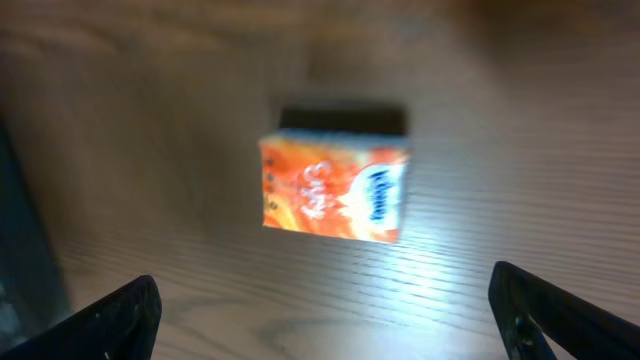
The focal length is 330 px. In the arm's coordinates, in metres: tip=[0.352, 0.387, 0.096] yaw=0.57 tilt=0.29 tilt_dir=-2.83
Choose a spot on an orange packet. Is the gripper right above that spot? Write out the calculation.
Orange packet: at (332, 173)
Going straight down, the gripper lands at: (359, 197)
Gap right in the picture ~ -0.014 m
Gap up in the picture ~ 0.011 m
Picture right, in the arm's axes = (cos(yaw), sin(yaw)) = (cos(0.57), sin(0.57)) = (0.842, 0.540)
Picture up, in the arm's axes = (-sin(yaw), cos(yaw)) = (-0.540, 0.842)
Move = gap right * picture right + gap up * picture up = -0.014 * (0.842, 0.540) + 0.011 * (-0.540, 0.842) = (-0.018, 0.002) m
Goal = tip + move = (0.352, 0.387) + (-0.018, 0.002) = (0.334, 0.389) m
Distance to move = sqrt((-0.018)**2 + 0.002**2) = 0.018 m
Lined up (within 0.02 m)? 0.018 < 0.02, so yes
